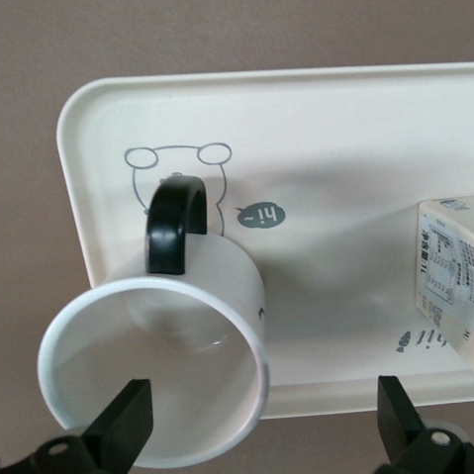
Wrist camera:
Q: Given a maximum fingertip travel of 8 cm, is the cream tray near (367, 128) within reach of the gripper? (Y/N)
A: N
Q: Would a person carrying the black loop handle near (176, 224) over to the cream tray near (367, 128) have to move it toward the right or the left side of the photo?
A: right
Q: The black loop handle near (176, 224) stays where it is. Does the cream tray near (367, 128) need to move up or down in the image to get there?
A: down
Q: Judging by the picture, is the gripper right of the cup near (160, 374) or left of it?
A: right
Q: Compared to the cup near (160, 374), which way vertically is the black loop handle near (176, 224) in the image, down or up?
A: up
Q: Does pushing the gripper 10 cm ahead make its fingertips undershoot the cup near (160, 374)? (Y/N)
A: N
